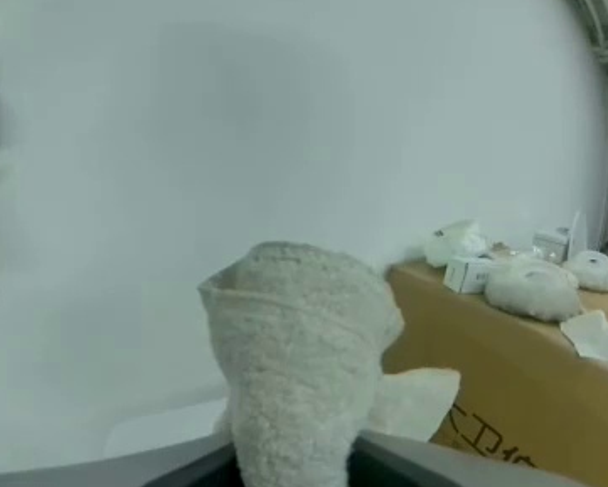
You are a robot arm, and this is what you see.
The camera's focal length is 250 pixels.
Give me the depth of point (298, 213). [millimeters] Answer in JSON.
Answer:
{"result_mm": 509}
Judging by depth only, is point (132, 182) nearer to the viewer than point (309, 110)? Answer in JSON.
Answer:
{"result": true}
If I'm looking through this camera, how far away is point (458, 113)? [millimeters] Answer in JSON.
Answer:
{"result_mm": 652}
Which is the more distant of point (196, 194) and point (443, 107)? Answer in JSON.
Answer:
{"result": "point (443, 107)"}
What's the camera's distance to point (528, 277)? [millimeters] Answer in JSON.
Answer:
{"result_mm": 337}
How far is it from point (132, 182) over to point (196, 194)? [millimeters] Answer in JSON.
Answer:
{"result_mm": 108}
